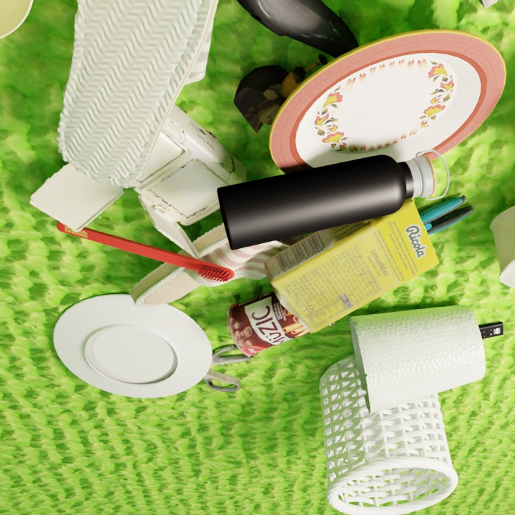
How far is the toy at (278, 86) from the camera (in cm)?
59.1
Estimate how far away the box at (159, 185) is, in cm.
65.3
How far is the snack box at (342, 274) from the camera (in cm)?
74.0
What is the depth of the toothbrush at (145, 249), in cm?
69.9
